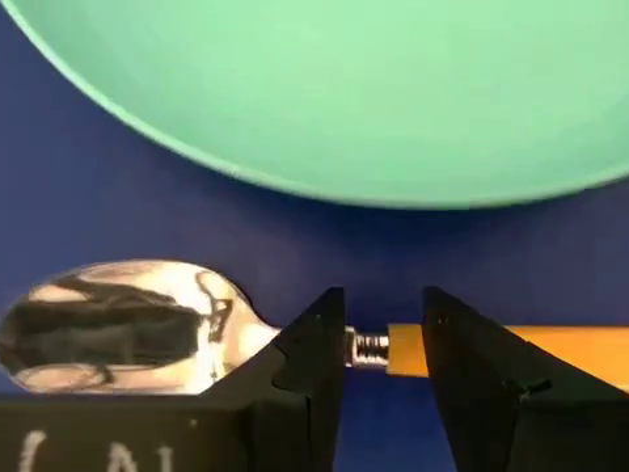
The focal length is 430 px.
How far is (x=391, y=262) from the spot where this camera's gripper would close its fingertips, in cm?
2.1

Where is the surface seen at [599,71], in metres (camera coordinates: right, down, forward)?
(0.085, -0.049, 0.120)

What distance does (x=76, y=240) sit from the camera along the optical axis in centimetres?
13.3

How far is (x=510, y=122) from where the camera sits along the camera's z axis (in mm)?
120

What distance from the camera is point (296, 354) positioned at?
0.233 feet

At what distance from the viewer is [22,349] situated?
12.6 centimetres

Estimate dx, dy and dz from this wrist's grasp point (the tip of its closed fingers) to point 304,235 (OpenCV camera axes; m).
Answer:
(-0.021, -0.020, 0.021)

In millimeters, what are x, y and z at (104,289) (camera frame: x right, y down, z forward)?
(-60, 15, 126)

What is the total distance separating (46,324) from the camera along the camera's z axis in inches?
4.95

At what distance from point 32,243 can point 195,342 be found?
60mm

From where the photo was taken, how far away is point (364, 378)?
120 millimetres

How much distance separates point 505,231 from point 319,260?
5.7 centimetres

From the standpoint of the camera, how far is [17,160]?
139mm

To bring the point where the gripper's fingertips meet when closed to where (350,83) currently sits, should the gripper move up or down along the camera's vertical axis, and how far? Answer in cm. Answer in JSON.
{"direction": "up", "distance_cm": 6.7}

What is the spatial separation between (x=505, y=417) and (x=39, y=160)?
147mm

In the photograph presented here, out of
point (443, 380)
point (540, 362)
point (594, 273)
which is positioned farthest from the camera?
point (594, 273)

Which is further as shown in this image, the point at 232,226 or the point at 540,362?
the point at 232,226

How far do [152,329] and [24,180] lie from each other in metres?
0.064

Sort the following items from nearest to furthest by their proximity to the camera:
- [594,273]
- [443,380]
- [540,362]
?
1. [540,362]
2. [443,380]
3. [594,273]

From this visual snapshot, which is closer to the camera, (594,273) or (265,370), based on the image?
(265,370)

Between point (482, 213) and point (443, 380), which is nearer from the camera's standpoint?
point (443, 380)

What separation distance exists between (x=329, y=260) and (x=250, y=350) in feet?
0.112

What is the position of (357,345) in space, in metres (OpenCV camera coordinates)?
(0.012, 0.030, 0.117)

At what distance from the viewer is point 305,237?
0.422 feet

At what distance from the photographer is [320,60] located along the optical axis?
13.2 cm

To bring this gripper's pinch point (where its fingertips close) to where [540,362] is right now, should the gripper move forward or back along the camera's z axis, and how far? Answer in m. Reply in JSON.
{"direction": "back", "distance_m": 0.044}

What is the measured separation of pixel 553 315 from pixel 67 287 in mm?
142
